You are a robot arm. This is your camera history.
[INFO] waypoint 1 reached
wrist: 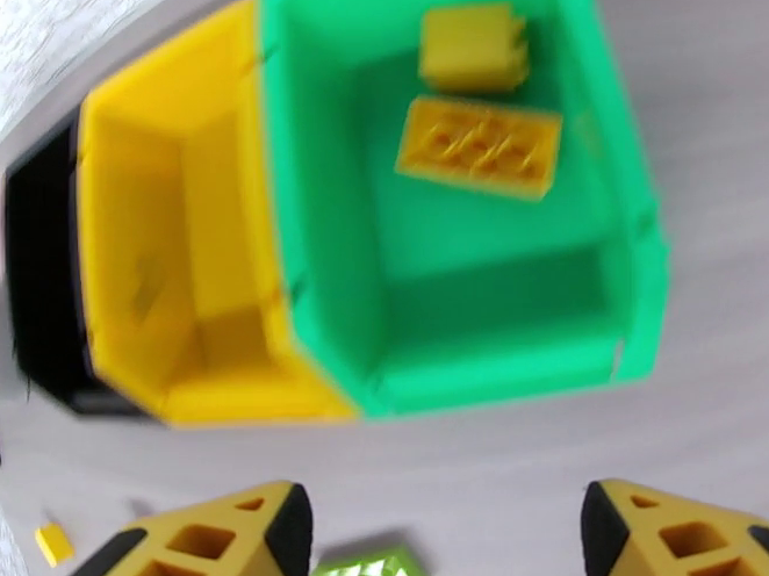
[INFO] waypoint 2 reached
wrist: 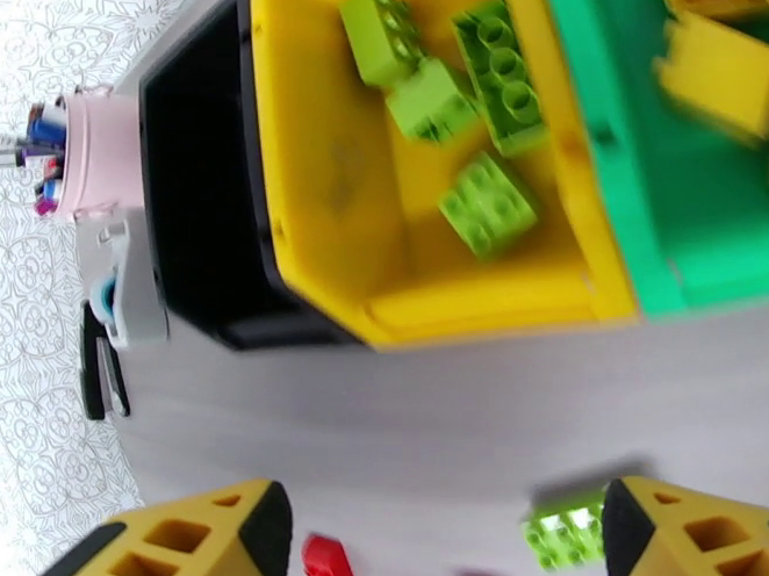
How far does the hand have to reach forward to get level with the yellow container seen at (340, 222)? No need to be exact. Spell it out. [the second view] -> thirteen centimetres
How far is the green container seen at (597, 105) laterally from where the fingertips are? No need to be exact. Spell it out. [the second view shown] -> right by three centimetres
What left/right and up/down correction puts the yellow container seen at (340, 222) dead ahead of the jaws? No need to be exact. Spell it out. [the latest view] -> left by five centimetres, up by one centimetre
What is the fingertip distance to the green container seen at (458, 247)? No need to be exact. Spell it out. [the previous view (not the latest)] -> fourteen centimetres
